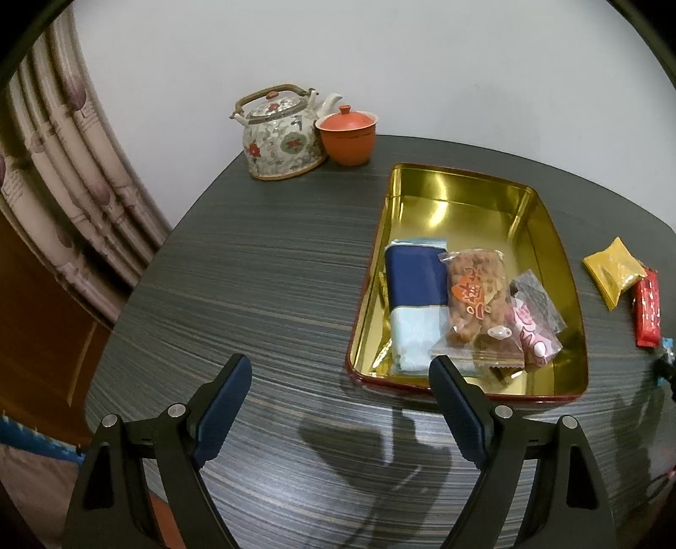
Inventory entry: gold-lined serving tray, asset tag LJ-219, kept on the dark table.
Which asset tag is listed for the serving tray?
The serving tray's asset tag is LJ-219.
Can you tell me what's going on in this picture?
A two-fingered gripper reaches over a dark wood-grain table holding a gold tray of packets, with a patterned teapot, an orange lidded cup and a few more packets around it.
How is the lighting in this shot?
Fairly even, with soft shadows and shiny reflections
Please compute the straight-line distance between the blue packet at [416, 279] and the point at [265, 285]. (Unit: centimetres) Answer in JSON.
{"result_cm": 14.3}
The blue packet at [416, 279] and the pink packet at [535, 334]: which of them is farther from the lens? Answer in JSON.
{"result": "blue packet"}
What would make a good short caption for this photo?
Gripper above a tabletop snack tray
